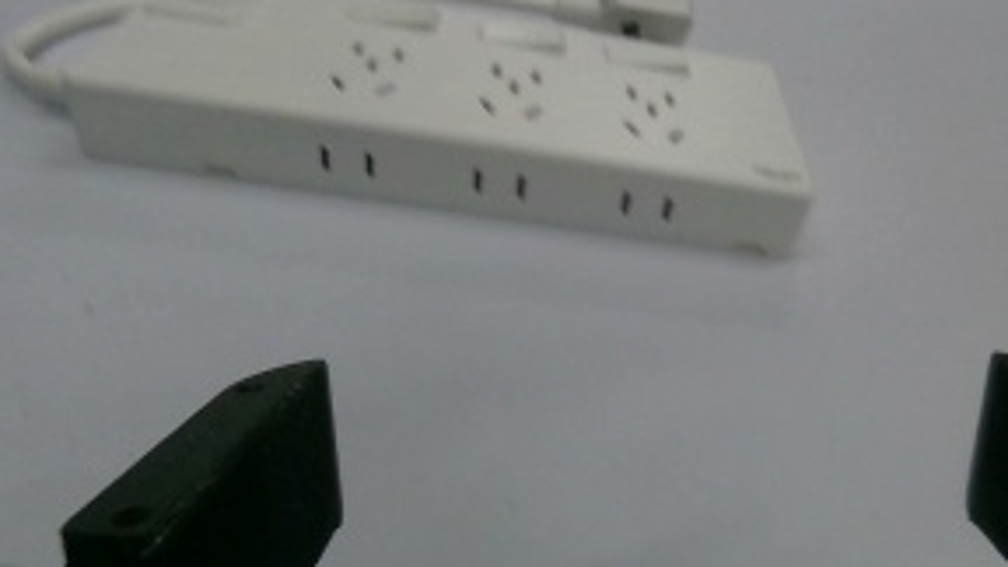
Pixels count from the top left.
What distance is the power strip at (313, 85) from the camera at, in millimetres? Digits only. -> 217
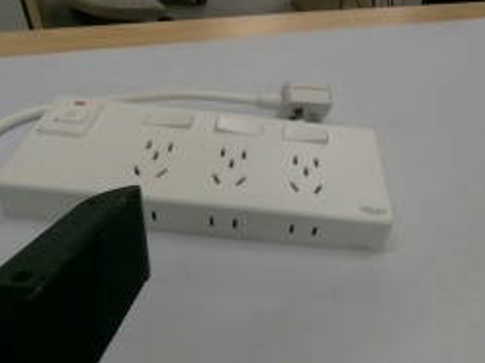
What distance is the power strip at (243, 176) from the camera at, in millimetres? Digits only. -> 241
